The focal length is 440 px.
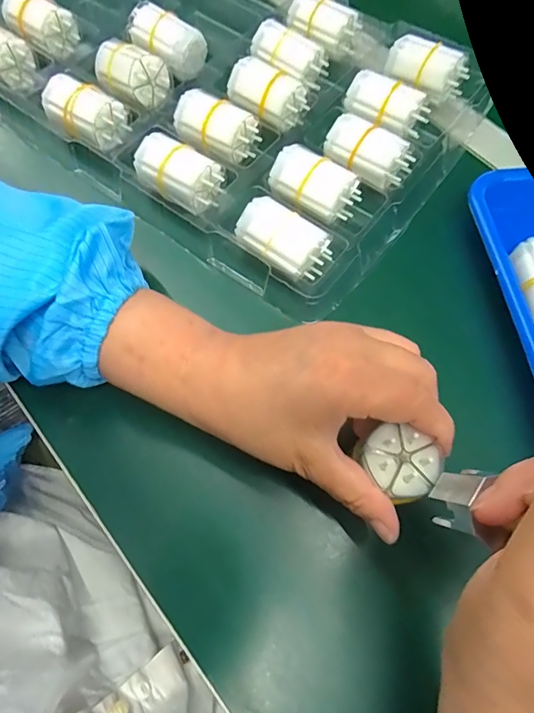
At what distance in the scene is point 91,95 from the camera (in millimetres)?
327

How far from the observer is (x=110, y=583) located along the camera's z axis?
33.1 centimetres

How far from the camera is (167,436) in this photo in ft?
0.952

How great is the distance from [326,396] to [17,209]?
0.649ft

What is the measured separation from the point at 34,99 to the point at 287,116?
201 millimetres

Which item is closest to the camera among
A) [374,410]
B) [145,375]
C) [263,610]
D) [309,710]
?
[374,410]

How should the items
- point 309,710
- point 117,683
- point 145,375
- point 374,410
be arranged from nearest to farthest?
point 374,410
point 145,375
point 117,683
point 309,710

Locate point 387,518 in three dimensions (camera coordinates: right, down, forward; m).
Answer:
(0.057, 0.077, 0.210)

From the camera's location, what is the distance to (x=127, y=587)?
1.102 feet

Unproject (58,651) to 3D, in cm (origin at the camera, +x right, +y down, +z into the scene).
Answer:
(-11.0, 15.5, 23.1)

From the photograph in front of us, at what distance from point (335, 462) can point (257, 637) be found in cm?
28.4

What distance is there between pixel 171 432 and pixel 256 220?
15.2cm

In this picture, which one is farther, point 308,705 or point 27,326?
point 308,705

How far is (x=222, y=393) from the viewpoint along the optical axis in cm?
21.2

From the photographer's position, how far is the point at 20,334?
0.763 feet

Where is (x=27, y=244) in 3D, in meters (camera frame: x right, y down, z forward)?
(-0.125, -0.058, 0.230)

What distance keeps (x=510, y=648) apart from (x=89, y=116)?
1.283 feet

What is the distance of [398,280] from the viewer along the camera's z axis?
0.331m

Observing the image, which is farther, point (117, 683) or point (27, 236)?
point (117, 683)

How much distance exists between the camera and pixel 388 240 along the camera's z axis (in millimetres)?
334

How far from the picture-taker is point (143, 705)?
28.6cm

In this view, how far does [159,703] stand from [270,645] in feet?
0.435

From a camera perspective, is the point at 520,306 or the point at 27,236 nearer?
the point at 27,236
